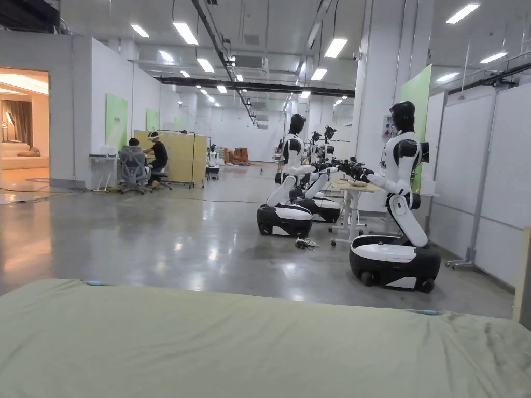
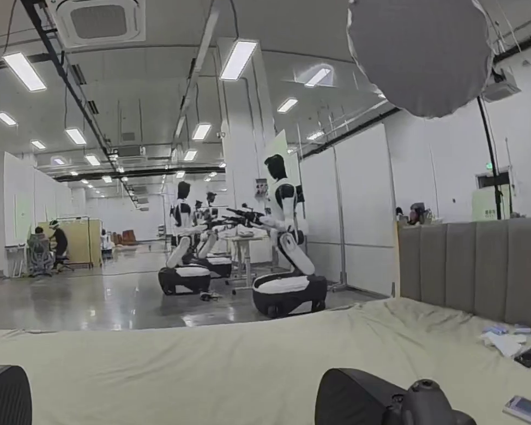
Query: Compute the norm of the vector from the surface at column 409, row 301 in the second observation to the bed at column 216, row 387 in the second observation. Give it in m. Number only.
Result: 1.07
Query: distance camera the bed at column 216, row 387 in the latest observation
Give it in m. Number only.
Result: 0.67
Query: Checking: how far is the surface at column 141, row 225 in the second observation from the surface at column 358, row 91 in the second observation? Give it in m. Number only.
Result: 7.62
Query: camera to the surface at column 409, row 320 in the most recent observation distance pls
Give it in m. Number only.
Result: 1.09
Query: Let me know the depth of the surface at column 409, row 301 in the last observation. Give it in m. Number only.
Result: 1.37
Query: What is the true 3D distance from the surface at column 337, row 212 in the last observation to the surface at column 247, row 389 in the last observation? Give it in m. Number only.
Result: 3.52
